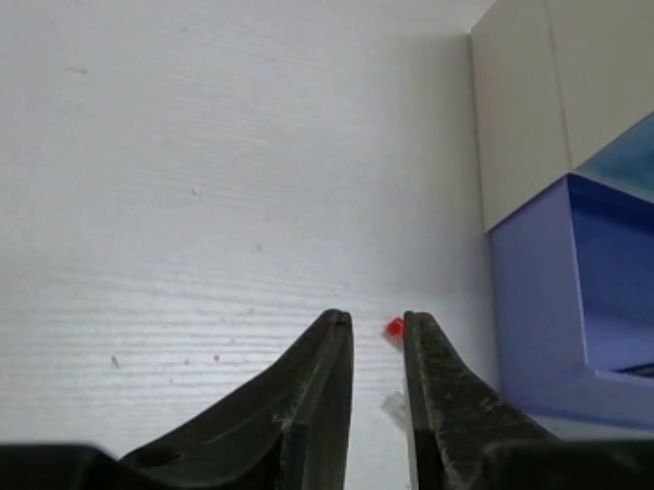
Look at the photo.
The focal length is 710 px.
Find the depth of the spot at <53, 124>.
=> 34.1 cm
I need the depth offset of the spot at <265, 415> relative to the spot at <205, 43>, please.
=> -31.0 cm
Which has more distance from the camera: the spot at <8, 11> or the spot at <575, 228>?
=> The spot at <575, 228>
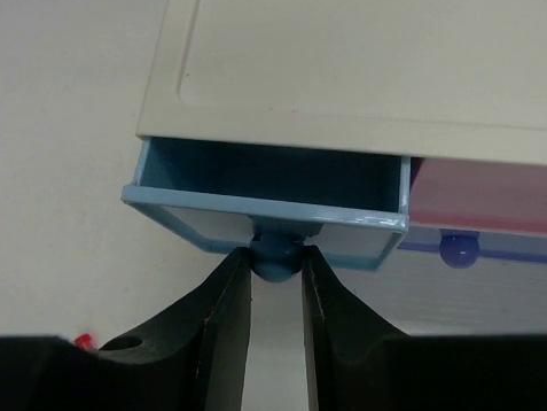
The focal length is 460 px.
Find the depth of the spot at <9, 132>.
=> 32.7 cm
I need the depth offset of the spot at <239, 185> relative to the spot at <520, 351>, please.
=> 12.0 cm
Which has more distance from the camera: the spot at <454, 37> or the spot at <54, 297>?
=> The spot at <54, 297>
